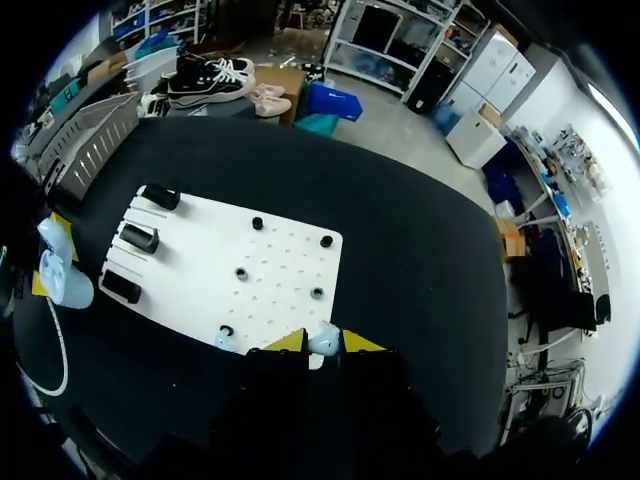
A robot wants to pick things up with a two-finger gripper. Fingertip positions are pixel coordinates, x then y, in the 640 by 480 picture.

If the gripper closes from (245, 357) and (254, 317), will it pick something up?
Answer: No

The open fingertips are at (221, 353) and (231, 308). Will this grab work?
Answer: Yes

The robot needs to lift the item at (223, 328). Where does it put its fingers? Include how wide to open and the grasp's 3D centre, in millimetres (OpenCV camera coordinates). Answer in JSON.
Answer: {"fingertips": [[224, 346], [229, 315]], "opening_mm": 32, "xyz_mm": [-95, 78, 179]}

